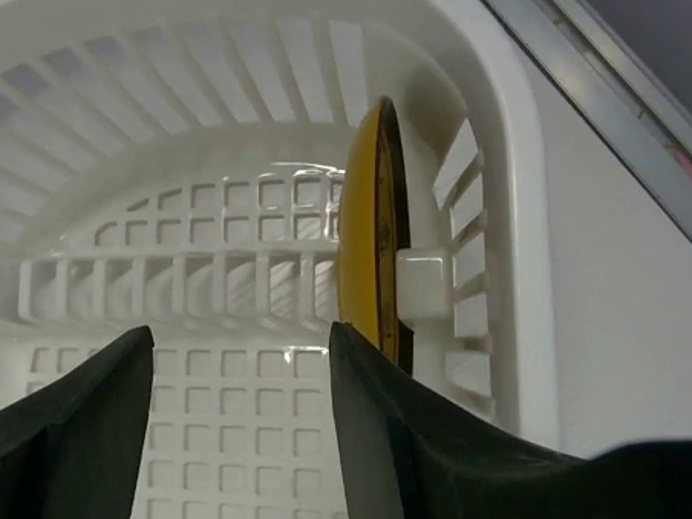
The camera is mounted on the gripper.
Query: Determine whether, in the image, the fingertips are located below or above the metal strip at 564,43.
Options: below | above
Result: below
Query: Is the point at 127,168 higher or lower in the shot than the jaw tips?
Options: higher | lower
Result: higher
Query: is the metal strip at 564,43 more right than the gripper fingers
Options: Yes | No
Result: Yes
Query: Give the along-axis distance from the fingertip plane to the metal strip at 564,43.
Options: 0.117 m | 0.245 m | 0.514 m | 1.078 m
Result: 0.245 m
